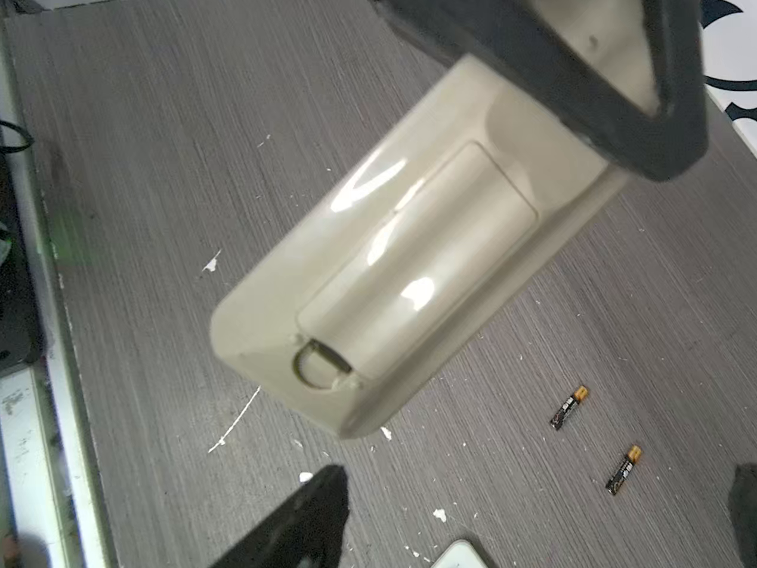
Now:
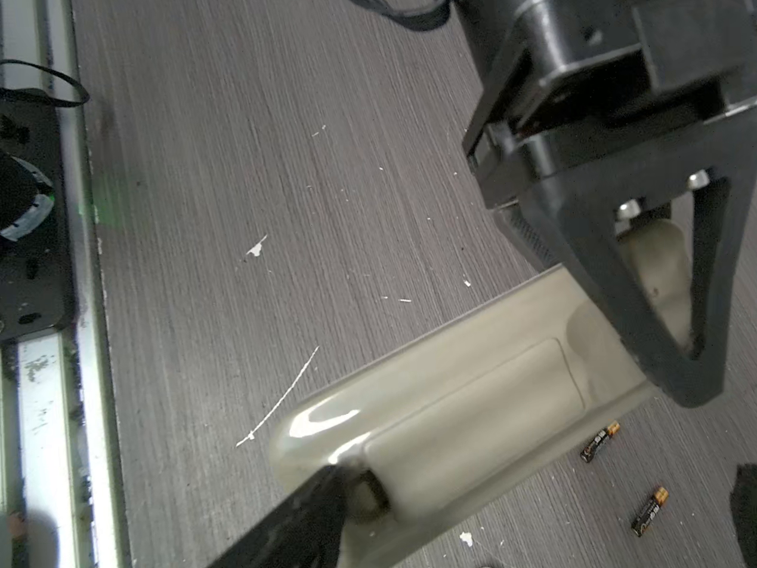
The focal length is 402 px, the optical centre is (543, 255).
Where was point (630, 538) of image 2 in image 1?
[605, 497]
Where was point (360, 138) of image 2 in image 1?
[305, 142]
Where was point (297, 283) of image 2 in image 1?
hidden
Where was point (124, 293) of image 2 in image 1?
[89, 322]
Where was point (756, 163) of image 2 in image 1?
moved
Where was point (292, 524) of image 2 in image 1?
on the gripper
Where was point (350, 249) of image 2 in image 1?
hidden
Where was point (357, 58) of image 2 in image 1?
[296, 62]
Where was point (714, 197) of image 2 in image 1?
moved
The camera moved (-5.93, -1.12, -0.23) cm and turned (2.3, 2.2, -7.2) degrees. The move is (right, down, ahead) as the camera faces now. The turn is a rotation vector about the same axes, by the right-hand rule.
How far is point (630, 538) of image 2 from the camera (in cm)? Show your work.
Same point in image 1: (605, 497)
Lens distortion: small, but non-square pixels can throw off triangulation
Depth: about 34.1 cm
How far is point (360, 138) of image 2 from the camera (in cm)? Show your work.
Same point in image 1: (305, 142)
Lens distortion: small
Without the rotation = (305, 142) rotated by (-2.3, -2.2, 7.2) degrees = (302, 127)
Disparity in x = 302 - 360 = -58 px
Pixels from centre = 302 - 543 = -241 px
Depth = (focal length * move right - pixels from centre * move ahead) / disparity = (402 * (-5.93) - (-241) * (-0.23)) / (-58) = (-2383.86 - 55.43) / (-58) = -2439.29 / (-58) = 42.1 cm
